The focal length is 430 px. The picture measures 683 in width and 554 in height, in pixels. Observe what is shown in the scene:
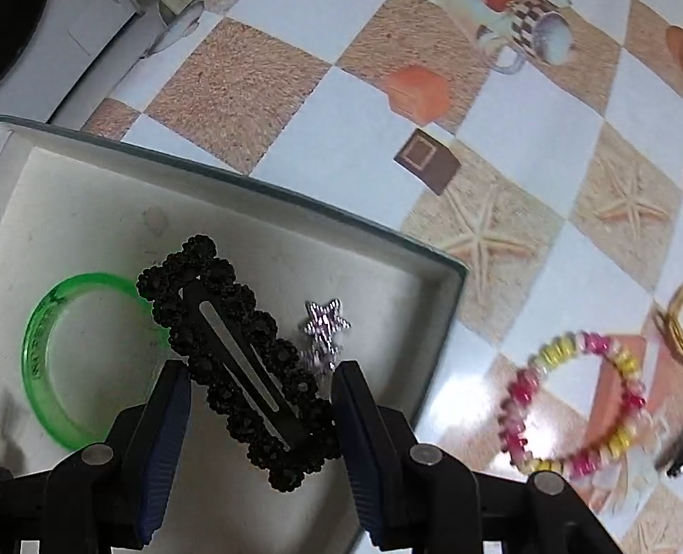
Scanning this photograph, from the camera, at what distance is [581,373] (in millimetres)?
162

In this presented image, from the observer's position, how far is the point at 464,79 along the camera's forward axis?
7.01 inches

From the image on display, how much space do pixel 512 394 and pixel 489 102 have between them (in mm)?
126

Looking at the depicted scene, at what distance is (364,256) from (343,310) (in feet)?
0.071

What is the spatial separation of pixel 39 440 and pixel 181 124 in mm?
160

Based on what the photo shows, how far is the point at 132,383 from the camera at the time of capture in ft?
0.500

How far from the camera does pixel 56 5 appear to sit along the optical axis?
0.558 meters

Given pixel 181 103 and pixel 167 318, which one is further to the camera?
pixel 181 103

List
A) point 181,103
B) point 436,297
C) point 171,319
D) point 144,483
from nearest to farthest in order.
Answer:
1. point 144,483
2. point 171,319
3. point 436,297
4. point 181,103

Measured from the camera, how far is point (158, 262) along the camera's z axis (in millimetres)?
161

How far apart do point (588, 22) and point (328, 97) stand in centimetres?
16.9

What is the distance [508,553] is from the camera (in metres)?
0.071

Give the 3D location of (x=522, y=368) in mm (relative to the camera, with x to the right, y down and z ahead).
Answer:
(75, 37, 163)

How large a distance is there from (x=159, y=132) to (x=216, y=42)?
2.13 inches

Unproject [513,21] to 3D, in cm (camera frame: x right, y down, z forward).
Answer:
(9.7, -13.0, 18.4)

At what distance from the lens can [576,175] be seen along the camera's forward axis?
17.4cm

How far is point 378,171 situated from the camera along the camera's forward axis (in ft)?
0.563

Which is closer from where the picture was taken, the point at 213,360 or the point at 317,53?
the point at 213,360

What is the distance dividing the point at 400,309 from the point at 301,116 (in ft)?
0.294

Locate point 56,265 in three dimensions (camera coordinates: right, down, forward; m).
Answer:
(-0.125, -0.004, 0.160)

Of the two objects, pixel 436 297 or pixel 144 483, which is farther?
pixel 436 297

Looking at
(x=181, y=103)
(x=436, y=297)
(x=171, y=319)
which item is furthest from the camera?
(x=181, y=103)

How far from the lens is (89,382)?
0.152 m
